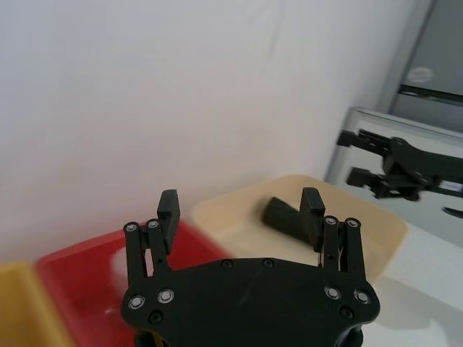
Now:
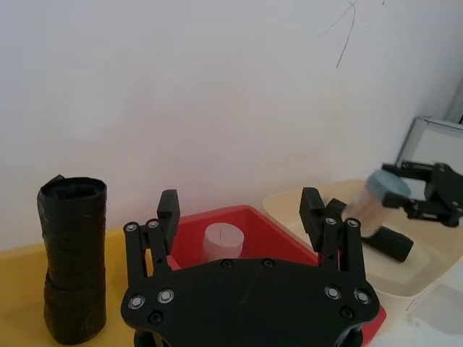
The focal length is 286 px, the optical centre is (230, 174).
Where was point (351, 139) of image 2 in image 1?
[289, 134]
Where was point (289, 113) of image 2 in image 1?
[217, 108]
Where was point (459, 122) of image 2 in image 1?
[389, 113]
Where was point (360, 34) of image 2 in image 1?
[290, 21]
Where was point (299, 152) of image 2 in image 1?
[233, 151]
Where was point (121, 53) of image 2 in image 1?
out of view
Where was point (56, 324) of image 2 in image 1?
out of view
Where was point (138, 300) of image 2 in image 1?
on the gripper
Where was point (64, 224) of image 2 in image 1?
out of view
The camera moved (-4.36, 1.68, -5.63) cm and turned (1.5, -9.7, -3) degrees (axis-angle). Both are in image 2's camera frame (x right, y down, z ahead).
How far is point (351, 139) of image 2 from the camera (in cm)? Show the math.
Same point in image 1: (289, 134)
Lens distortion: small
Corrected for the turn = (289, 134) rotated by (-1.5, 9.7, 3) degrees = (343, 144)
Shift in x = 343 - 351 = -8 px, too small to triangulate
Estimated depth: about 67.1 cm
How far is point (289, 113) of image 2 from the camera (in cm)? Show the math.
Same point in image 1: (217, 108)
Lens distortion: small
Corrected for the turn = (217, 108) rotated by (-1.5, 9.7, 3) degrees = (269, 116)
Shift in x = 269 - 289 = -20 px
Pixels from centre = 269 - 230 = 39 px
Depth = (focal length * move right - pixels from centre * move ahead) / shift = (286 * (-4.36) - 39 * (-5.63)) / (-20) = (-1246.96 - (-219.57)) / (-20) = -1027.39 / (-20) = 51.4 cm
